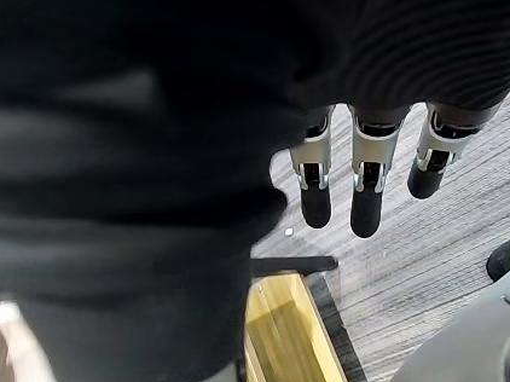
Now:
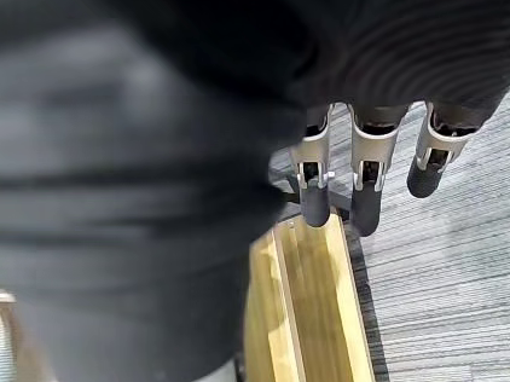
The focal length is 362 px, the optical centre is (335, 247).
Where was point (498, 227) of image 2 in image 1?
[445, 255]
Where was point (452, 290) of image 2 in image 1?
[419, 319]
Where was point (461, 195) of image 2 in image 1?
[407, 230]
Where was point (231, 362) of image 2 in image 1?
on the gripper
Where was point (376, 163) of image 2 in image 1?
on the gripper
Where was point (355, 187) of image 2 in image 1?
on the gripper
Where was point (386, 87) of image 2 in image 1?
on the gripper
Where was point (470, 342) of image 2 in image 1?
hidden
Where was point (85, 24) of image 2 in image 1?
on the gripper
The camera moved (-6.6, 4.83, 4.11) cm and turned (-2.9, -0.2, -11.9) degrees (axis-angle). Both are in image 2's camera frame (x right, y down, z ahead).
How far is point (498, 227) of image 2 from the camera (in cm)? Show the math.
Match in image 1: (445, 255)
Lens distortion: small
Without the rotation = (445, 255) rotated by (2.9, 0.2, 11.9) degrees = (444, 259)
Parallax in x = 444 − 498 = -54 px
Pixels from centre = 444 − 335 = 109 px
Depth = (focal length × move right − pixels from centre × move ahead) ÷ parallax = (362 × (-6.6) − 109 × 4.11) ÷ (-54) = (-2389.2 − 447.99) ÷ (-54) = -2837.19 ÷ (-54) = 52.5 cm
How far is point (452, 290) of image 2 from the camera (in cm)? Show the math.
Match in image 1: (419, 319)
Lens distortion: small
Without the rotation = (419, 319) rotated by (2.9, 0.2, 11.9) degrees = (405, 316)
Parallax in x = 405 − 452 = -47 px
Pixels from centre = 405 − 335 = 70 px
Depth = (focal length × move right − pixels from centre × move ahead) ÷ parallax = (362 × (-6.6) − 70 × 4.11) ÷ (-47) = (-2389.2 − 287.7) ÷ (-47) = -2676.9 ÷ (-47) = 57.0 cm
